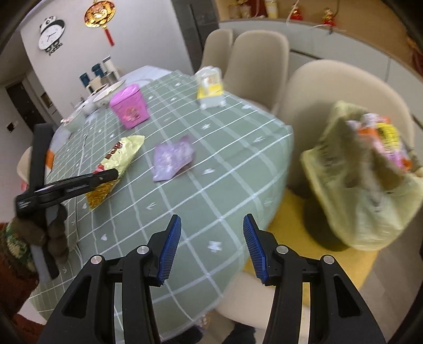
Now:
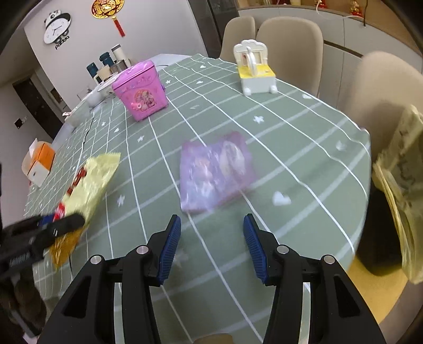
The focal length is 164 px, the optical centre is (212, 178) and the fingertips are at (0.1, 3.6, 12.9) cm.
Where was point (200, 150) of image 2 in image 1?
[167, 148]
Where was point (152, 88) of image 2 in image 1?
[138, 106]
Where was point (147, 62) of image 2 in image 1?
[135, 86]
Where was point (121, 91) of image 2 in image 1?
[117, 108]
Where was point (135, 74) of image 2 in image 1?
[126, 96]
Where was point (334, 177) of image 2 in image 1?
[245, 158]
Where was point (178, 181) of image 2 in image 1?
[152, 166]
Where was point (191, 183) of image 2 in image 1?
[160, 166]
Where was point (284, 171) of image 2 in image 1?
[212, 157]
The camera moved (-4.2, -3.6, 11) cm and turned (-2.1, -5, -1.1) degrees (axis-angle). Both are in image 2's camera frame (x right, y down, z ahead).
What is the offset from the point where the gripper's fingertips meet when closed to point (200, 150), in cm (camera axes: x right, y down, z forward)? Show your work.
Match in image 1: (167, 148)
Lens distortion: too large to triangulate
Depth by eye ≈ 18.3 cm
Right of the camera = (x - centre x) * depth / focal length = (200 - 212) * 18.3 / 164 = -1.3 cm
Down from the camera = (y - centre y) * depth / focal length = (150 - 178) * 18.3 / 164 = -3.1 cm
From the fingertips = (right, down, depth) - fingertips = (-1.3, -3.1, 18.3) - (0.1, 3.6, 12.9) = (-1.4, -6.7, 5.4) cm
Would closing now pinch that exact spot? no
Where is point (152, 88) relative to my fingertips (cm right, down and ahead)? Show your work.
Match in image 1: (138, 106)
Lens distortion: large, but it mostly cancels out here
Without the rotation = (138, 106) rotated by (2.1, 5, 1.1) degrees = (155, 100)
Shift in y = 100 - 88 = 12 px
Pixels from centre = 100 - 178 = -78 px
Depth = (focal length * move down - pixels from centre * move ahead) / shift = (164 * (-3.6) - (-78) * 11) / 12 = (-590.4 - (-858)) / 12 = 267.6 / 12 = 22.3 cm
Right of the camera ≈ -9.5 cm
Down from the camera ≈ -14.4 cm
From the fingertips = (right, down, depth) - fingertips = (-9.5, -14.4, 22.3) - (0.1, 3.6, 12.9) = (-9.6, -18.0, 9.4) cm
Would closing now pinch that exact spot? no
